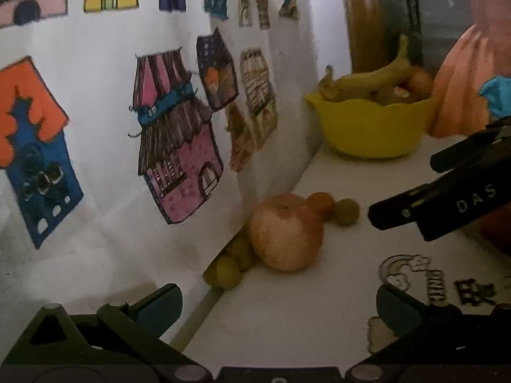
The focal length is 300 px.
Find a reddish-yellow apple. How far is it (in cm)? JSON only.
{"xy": [288, 232], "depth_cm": 23.1}
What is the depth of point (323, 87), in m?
0.512
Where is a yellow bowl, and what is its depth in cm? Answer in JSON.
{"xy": [372, 130], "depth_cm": 40.3}
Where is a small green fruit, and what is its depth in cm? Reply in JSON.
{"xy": [346, 211], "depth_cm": 30.5}
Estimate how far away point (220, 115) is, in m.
0.227
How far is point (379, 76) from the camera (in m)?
0.411
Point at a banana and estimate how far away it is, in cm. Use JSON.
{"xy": [372, 78], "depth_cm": 41.9}
